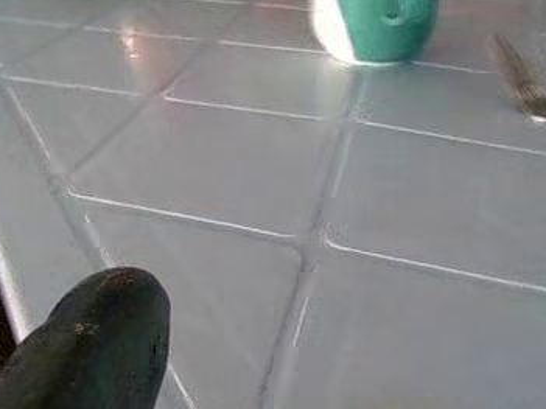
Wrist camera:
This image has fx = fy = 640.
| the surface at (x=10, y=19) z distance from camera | 0.497 m. |
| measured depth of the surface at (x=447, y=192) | 0.250 m. |
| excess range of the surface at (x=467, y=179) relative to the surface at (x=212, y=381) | 0.095 m. |
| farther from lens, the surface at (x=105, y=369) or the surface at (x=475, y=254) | The surface at (x=475, y=254). |
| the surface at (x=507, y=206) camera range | 0.240 m. |
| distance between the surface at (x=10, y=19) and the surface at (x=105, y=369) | 0.480 m. |
